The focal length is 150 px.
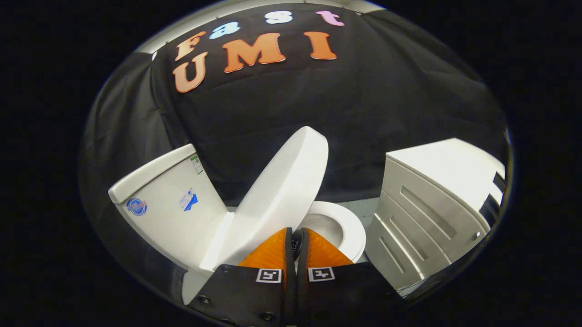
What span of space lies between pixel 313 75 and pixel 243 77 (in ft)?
1.536

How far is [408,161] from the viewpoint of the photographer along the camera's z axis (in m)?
0.313

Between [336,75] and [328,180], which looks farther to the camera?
[328,180]

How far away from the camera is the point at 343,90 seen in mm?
829

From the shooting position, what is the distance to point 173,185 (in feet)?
1.072

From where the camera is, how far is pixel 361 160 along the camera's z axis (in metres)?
1.082

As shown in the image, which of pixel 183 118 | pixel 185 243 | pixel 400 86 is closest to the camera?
pixel 185 243

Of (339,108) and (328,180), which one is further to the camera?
(328,180)

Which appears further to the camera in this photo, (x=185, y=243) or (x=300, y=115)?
(x=300, y=115)

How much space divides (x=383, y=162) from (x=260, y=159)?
39.86 inches

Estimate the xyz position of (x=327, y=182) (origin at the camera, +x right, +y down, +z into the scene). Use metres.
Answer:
(0.263, 0.151, 1.185)

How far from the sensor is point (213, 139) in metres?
1.014

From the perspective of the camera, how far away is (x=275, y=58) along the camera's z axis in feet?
2.323

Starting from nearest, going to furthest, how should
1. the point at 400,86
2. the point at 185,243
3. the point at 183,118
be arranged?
the point at 185,243
the point at 400,86
the point at 183,118

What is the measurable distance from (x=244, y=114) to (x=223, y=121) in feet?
0.593

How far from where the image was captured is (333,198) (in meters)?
1.265

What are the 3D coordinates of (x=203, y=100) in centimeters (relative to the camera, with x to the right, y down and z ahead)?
(-70.1, -58.1, 83.8)

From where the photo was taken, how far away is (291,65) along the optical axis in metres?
0.742

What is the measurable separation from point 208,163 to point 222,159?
173 millimetres

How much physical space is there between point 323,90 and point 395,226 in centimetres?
95.0

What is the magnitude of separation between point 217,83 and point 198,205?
3.107 ft

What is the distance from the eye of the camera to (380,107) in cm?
86.8

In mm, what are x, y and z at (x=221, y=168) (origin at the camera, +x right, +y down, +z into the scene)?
(-636, 23, 1148)
